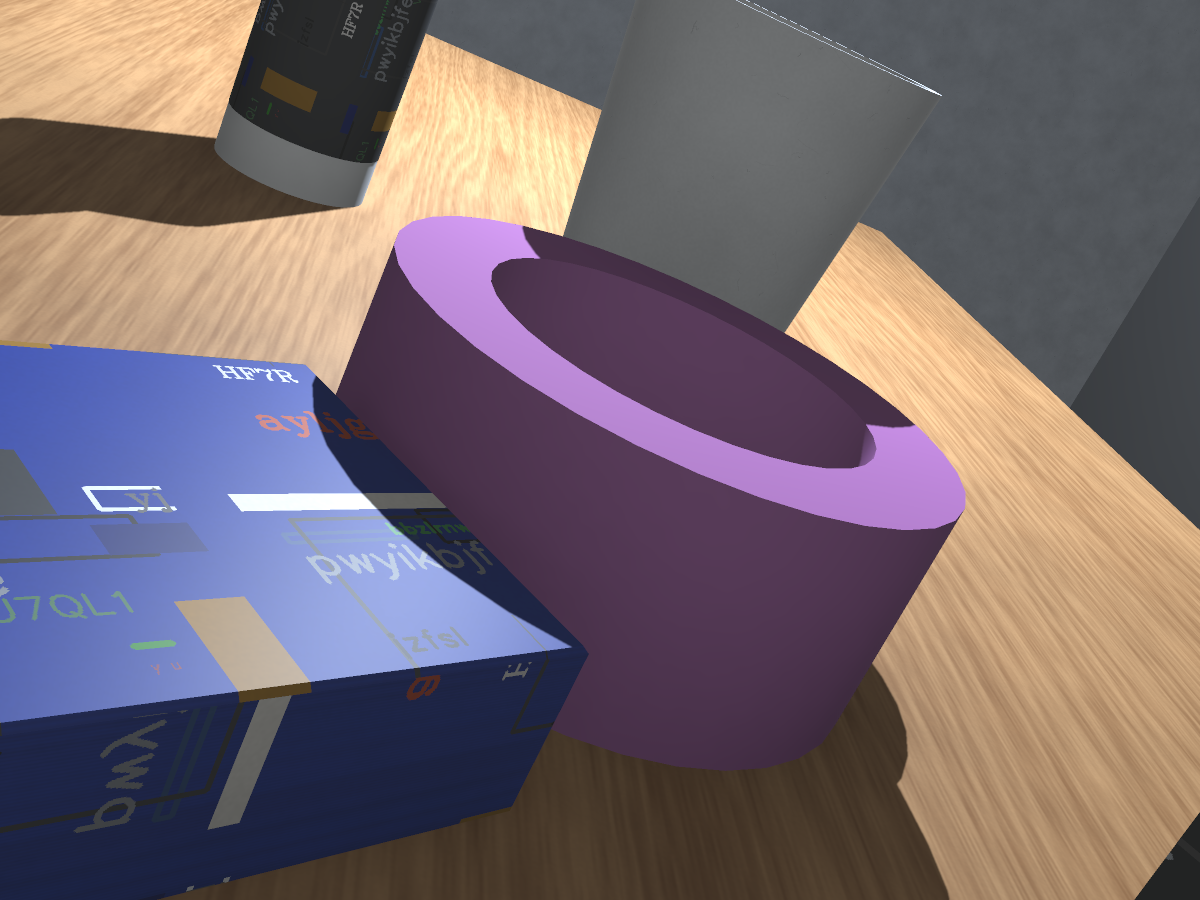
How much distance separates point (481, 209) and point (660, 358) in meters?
0.220

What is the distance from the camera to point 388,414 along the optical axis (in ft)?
0.684

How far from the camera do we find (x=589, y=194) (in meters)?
0.319

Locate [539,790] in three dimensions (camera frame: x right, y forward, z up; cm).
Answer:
(-0.9, 18.9, -4.9)

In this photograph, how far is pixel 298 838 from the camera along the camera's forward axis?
0.499 ft

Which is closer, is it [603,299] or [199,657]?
[199,657]

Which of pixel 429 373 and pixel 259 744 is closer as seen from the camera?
pixel 259 744

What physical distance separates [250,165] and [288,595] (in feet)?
0.886

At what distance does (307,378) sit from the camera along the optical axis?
0.208 m

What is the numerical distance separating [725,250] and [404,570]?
6.24 inches

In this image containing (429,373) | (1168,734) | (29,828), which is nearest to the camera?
(29,828)

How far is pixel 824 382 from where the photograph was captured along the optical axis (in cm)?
26.4

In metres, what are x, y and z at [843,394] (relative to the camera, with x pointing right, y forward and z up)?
(0.048, 0.262, 0.011)

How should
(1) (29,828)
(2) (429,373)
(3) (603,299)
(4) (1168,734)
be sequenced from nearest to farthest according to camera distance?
(1) (29,828) → (2) (429,373) → (3) (603,299) → (4) (1168,734)

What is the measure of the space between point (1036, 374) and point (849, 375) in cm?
278.8

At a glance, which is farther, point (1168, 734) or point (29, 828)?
point (1168, 734)

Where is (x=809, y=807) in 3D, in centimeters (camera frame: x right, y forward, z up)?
(3.4, 21.5, -5.8)

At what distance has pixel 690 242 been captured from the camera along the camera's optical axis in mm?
304

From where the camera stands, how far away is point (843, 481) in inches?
8.34

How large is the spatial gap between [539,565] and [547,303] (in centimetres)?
8.4

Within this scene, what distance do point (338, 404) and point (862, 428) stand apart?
0.101 m

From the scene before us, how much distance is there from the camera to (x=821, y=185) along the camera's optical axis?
0.983ft

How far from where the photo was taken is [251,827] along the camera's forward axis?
145 millimetres
